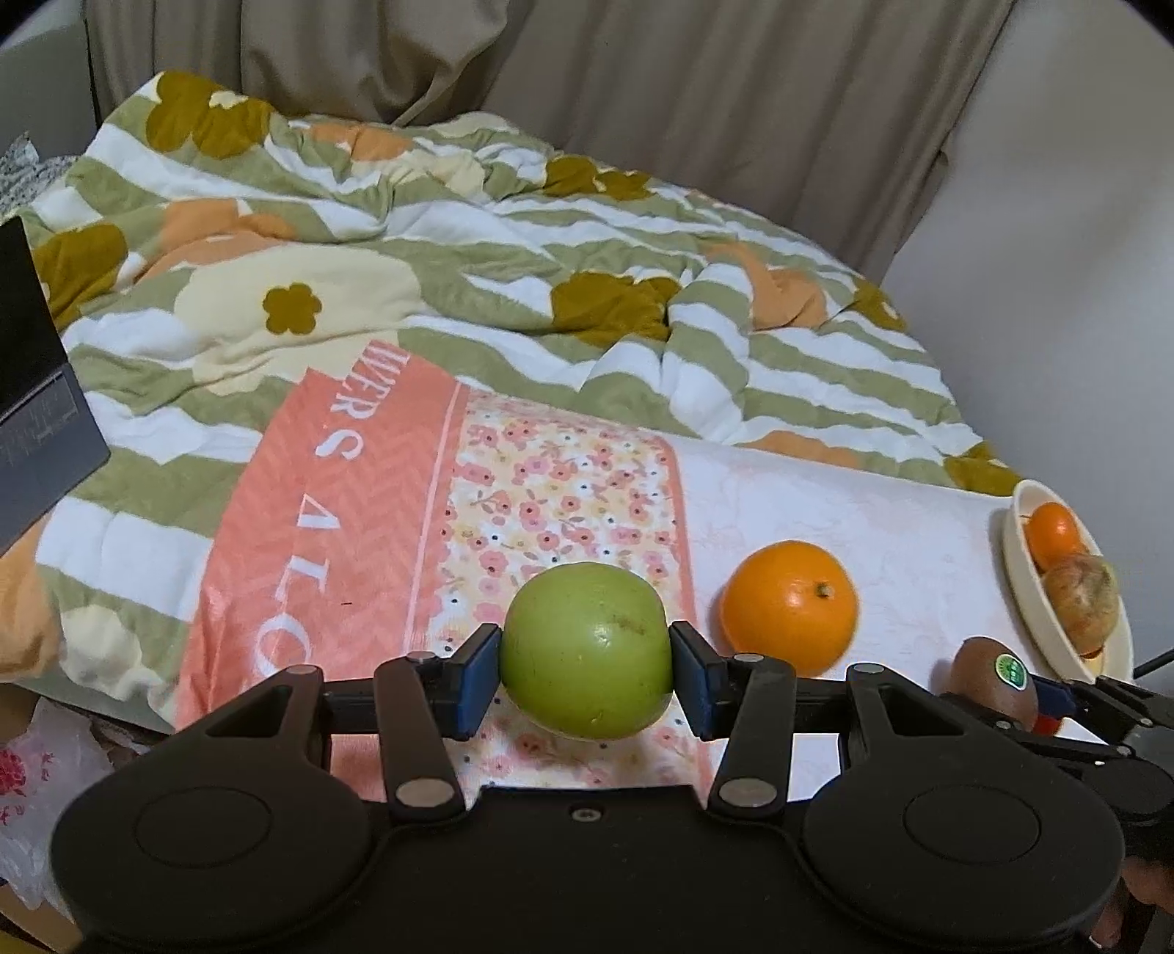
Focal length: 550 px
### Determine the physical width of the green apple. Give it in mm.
about 44 mm

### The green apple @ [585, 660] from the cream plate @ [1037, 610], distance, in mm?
about 339 mm

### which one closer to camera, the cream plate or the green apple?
the green apple

